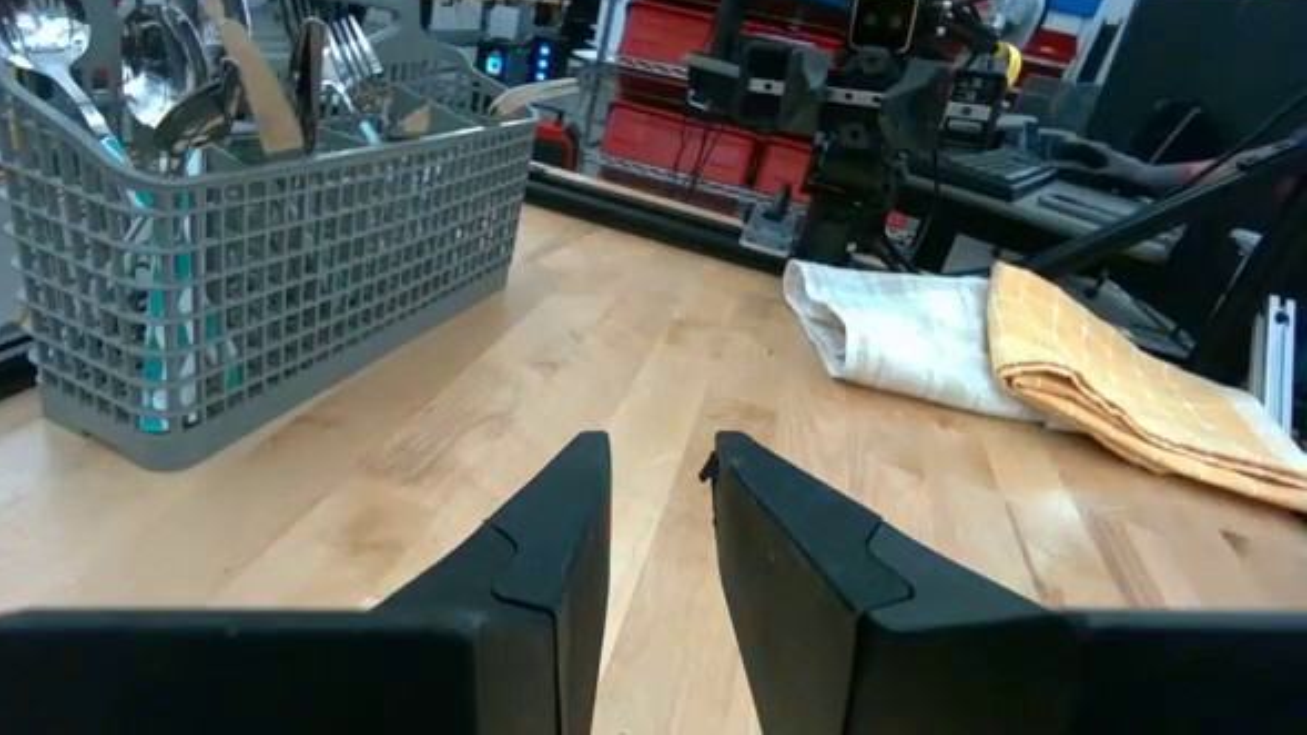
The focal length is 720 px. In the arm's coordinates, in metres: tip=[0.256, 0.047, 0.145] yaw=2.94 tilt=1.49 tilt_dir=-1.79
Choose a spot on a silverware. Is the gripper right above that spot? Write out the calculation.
Silverware: pixel (156, 69)
Spot straight below the gripper: below the image
Gap right in the image: about -0.203 m
Gap up in the image: about 0.229 m
Image right, in the arm's axes = (cos(yaw), sin(yaw)) = (cos(2.94), sin(2.94)) = (-0.980, 0.200)
Image up, in the arm's axes = (-sin(yaw), cos(yaw)) = (-0.200, -0.980)
Move = gap right * image right + gap up * image up = -0.203 * (-0.980, 0.200) + 0.229 * (-0.200, -0.980) = (0.153, -0.265) m
New position = tip + move = (0.256, 0.047) + (0.153, -0.265) = (0.409, -0.218) m
Distance to move = sqrt(0.153^2 + (-0.265)^2) = 0.306 m
Lined up (within 0.02 m)? 0.306 >= 0.02, so no
